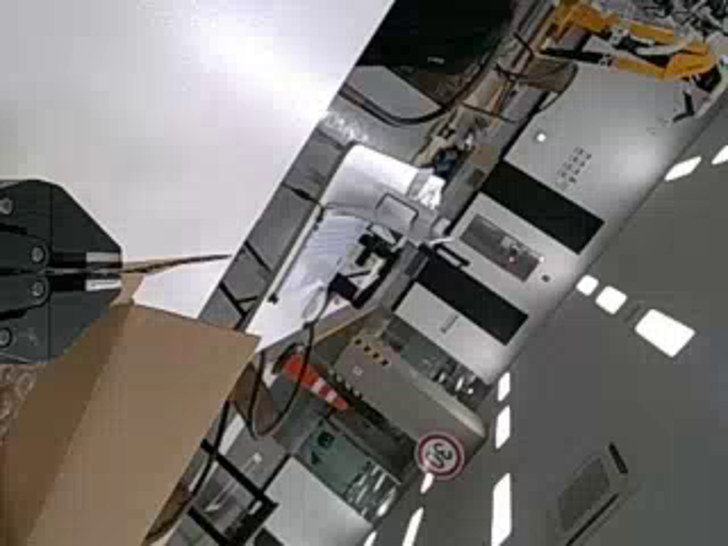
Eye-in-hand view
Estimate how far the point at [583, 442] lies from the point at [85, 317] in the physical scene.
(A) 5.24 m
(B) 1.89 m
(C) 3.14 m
A
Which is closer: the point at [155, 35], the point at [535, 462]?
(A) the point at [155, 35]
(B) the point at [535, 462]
A
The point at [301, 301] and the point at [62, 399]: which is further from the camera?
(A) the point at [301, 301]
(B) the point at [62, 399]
A
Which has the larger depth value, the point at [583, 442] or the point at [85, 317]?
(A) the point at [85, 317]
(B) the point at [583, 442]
B
